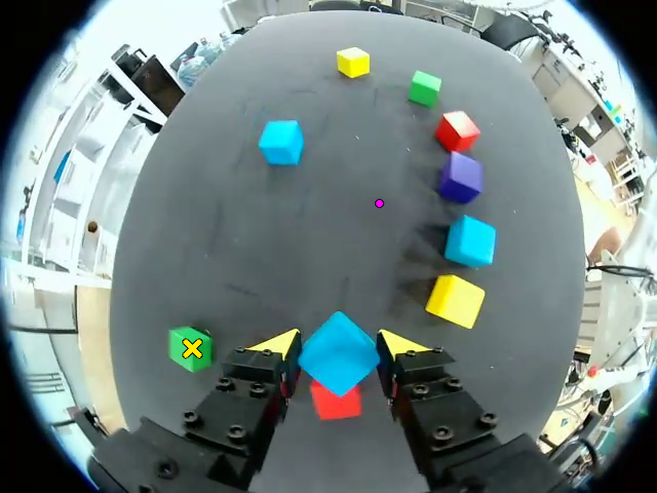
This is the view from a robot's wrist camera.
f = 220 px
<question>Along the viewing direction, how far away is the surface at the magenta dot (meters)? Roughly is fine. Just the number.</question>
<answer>0.18</answer>
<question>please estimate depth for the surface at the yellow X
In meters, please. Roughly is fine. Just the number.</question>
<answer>0.14</answer>
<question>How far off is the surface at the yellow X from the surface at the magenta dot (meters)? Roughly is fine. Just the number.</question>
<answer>0.20</answer>
